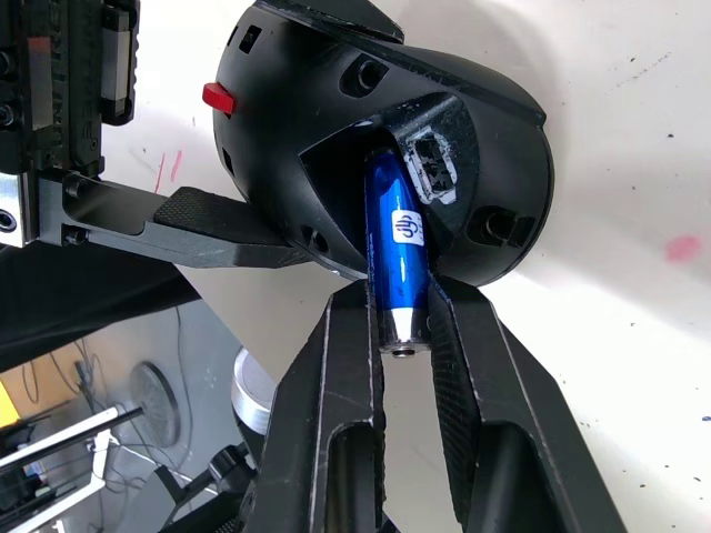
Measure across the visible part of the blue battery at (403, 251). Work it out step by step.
True size: about 1.3 cm
Opposite edges: (368, 254), (426, 250)
Size in the image = sqrt((426 - 368)^2 + (254 - 250)^2) = 58 px
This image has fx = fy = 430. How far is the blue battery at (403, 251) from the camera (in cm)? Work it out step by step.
Distance = focal length * true size / size in the image = 430 * 1.3 / 58 = 9.6 cm
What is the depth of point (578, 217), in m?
0.10
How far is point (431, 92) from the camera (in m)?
0.08
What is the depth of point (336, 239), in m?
0.10
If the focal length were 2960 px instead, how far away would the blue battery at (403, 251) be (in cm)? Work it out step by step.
Distance = focal length * true size / size in the image = 2960 * 1.3 / 58 = 66.3 cm
